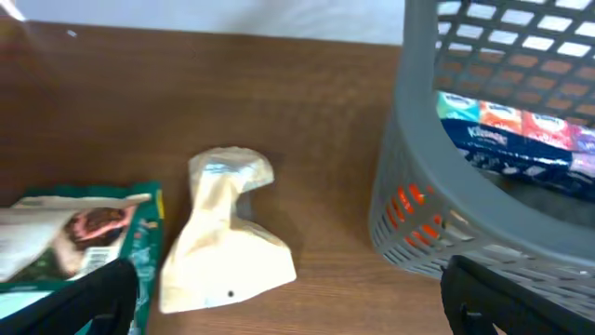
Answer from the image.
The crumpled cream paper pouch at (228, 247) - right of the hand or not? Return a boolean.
False

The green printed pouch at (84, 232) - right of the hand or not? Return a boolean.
False

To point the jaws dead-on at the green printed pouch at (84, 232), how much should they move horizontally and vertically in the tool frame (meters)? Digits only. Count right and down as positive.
[-0.226, 0.128]

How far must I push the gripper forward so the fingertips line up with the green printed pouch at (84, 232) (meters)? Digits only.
0.182

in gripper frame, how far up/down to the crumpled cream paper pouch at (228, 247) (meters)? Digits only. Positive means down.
0.150

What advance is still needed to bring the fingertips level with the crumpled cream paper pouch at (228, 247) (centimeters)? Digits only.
18.7

